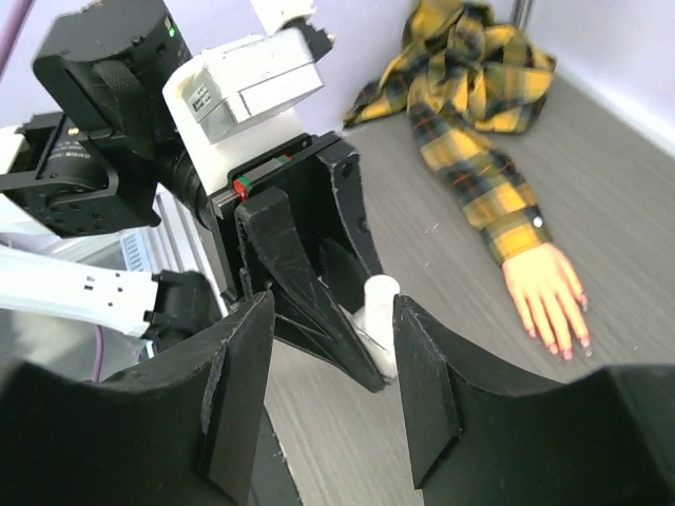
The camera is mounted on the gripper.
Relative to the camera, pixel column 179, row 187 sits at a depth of 24.3 centimeters.
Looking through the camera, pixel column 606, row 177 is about 61.3 centimeters away.
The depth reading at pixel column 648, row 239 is 55.6 centimeters.
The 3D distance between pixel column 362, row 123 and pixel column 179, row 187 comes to 57.0 centimeters.
